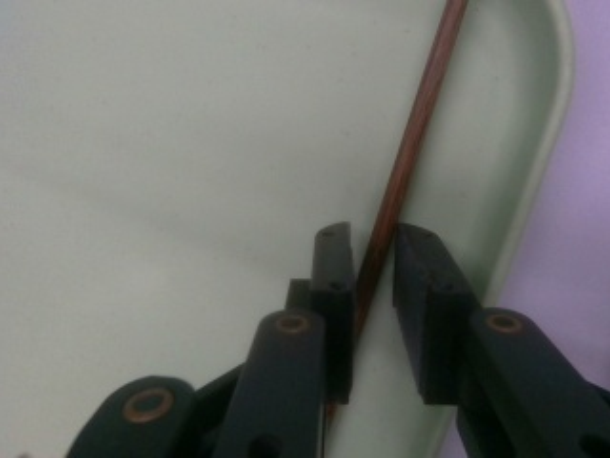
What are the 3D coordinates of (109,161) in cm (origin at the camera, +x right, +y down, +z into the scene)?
(-6.3, -2.2, 13.9)

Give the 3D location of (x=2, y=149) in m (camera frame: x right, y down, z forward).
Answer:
(-0.108, -0.028, 0.156)

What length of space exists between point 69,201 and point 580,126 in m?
0.155

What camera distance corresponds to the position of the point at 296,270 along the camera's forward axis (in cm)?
11.9

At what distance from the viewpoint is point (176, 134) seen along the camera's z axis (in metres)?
0.128

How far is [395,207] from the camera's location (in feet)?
0.344

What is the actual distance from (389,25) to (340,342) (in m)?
0.076

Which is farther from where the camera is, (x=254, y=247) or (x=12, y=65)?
(x=12, y=65)

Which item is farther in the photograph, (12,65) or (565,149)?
(12,65)

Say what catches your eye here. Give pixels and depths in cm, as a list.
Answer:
- chopstick [418,124]: 9.9 cm

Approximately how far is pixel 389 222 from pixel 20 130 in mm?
134

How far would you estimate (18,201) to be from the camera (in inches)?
6.18

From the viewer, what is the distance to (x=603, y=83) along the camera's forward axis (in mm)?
87

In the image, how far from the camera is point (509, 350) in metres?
0.059

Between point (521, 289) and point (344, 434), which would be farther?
point (344, 434)

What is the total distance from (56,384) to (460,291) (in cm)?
16.2

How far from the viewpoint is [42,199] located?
0.500ft

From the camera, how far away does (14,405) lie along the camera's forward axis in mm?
174
